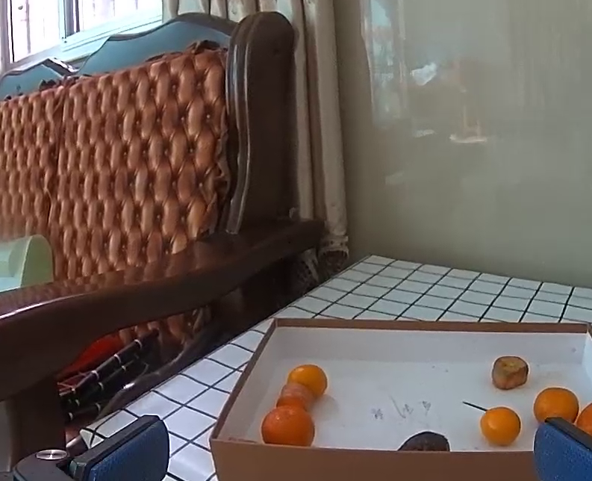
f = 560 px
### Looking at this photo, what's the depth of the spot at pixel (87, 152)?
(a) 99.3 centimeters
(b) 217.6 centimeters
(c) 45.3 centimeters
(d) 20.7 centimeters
(a) 99.3 centimeters

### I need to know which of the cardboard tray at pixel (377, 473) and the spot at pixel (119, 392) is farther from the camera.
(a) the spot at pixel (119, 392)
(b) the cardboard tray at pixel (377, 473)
(a) the spot at pixel (119, 392)

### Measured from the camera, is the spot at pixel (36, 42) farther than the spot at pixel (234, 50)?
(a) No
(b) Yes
(b) Yes

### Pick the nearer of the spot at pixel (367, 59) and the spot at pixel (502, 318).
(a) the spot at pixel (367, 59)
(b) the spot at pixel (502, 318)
(b) the spot at pixel (502, 318)

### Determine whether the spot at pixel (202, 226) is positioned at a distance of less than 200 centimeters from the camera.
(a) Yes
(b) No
(a) Yes

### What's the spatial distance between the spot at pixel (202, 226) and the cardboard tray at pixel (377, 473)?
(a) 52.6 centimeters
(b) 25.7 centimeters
(a) 52.6 centimeters

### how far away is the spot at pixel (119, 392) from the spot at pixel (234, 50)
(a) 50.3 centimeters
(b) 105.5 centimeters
(a) 50.3 centimeters

